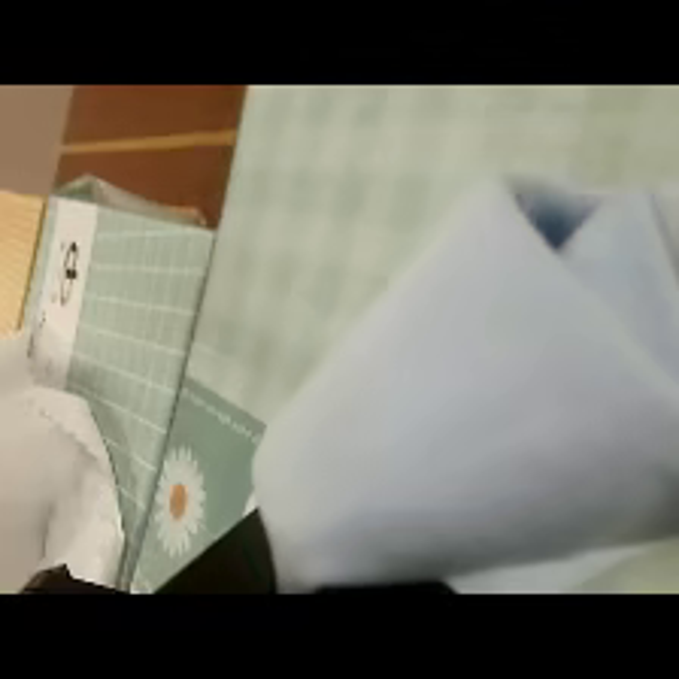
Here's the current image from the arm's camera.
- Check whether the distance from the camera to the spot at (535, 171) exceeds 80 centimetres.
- No.
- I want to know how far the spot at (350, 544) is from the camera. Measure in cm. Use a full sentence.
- The z-distance from the camera to the spot at (350, 544) is 13.9 centimetres.
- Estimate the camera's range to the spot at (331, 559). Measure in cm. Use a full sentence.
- The range from the camera to the spot at (331, 559) is 14.1 centimetres.
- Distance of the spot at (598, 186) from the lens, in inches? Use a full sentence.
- The spot at (598, 186) sits 15.6 inches from the camera.
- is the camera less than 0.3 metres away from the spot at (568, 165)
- No.
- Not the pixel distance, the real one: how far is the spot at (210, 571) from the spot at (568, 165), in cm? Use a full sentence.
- Going straight from the spot at (210, 571) to the spot at (568, 165) covers 36.2 centimetres.
